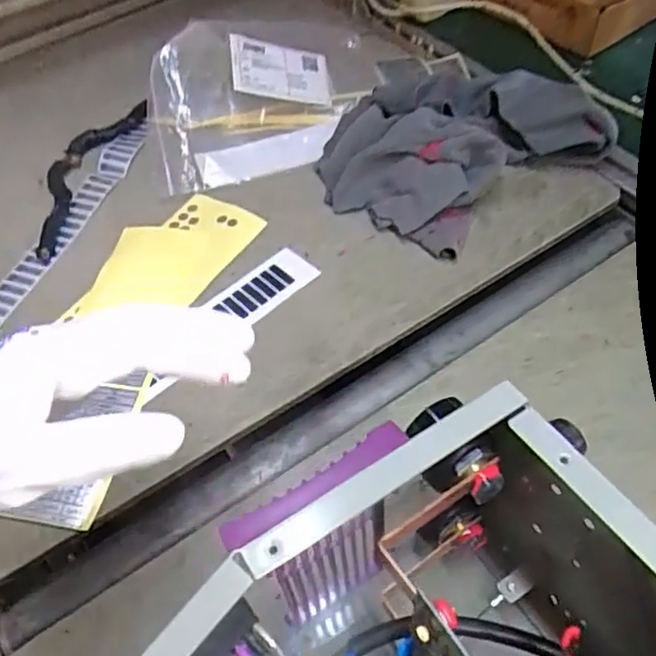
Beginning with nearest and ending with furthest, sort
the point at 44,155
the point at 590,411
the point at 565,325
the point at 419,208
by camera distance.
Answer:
the point at 590,411 → the point at 565,325 → the point at 419,208 → the point at 44,155

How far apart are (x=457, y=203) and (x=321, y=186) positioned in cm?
13.6

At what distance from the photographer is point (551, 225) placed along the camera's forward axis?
1.884 ft

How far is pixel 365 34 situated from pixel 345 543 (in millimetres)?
722

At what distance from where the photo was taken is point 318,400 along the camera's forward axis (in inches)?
19.20

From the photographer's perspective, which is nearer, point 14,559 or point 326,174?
point 14,559

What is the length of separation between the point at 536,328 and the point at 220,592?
0.348 m

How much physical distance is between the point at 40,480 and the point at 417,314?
338 millimetres

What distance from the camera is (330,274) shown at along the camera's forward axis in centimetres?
55.1

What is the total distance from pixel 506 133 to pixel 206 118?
309 millimetres

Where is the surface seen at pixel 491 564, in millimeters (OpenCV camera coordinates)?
(99, 142, 384)

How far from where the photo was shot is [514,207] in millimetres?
595

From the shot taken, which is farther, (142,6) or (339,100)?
(142,6)

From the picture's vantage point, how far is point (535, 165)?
632 millimetres

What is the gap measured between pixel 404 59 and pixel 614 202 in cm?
32.3

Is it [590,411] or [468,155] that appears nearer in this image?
[590,411]

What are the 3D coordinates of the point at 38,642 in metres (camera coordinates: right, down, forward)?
(-0.171, 0.186, 0.377)

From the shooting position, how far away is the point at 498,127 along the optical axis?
2.076 feet

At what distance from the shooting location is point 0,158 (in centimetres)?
74.3

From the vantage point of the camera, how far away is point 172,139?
0.607 meters

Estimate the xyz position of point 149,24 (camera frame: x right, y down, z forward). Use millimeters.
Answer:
(-235, -399, 838)

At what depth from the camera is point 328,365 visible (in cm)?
48.7

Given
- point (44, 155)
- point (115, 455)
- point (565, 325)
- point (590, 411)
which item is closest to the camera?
point (115, 455)
